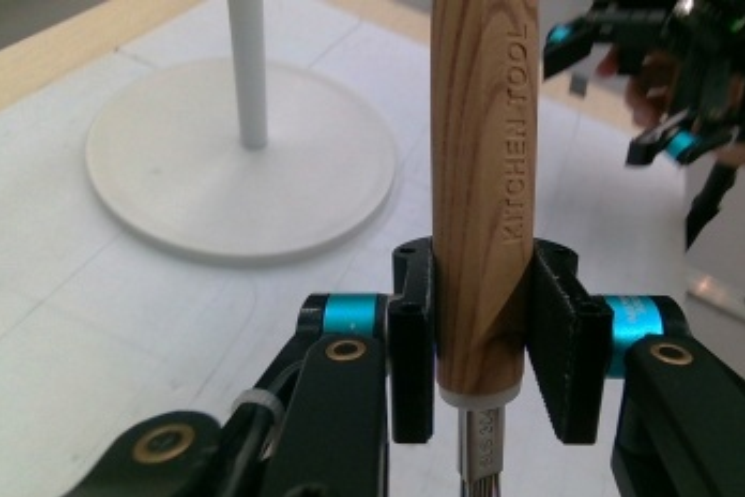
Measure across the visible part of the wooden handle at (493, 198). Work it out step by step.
Real size ≈ 1.7 cm
Endpoints: (433, 198), (531, 198)
Apparent size = 531 − 433 = 98 px
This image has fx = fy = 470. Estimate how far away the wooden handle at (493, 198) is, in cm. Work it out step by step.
Depth = focal length × real size / apparent size = 470 × 1.7 / 98 = 8.2 cm
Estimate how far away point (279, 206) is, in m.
0.31
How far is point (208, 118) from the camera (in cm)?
34.0
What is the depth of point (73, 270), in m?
0.26
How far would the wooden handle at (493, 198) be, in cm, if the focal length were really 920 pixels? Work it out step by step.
Depth = focal length × real size / apparent size = 920 × 1.7 / 98 = 16.0 cm
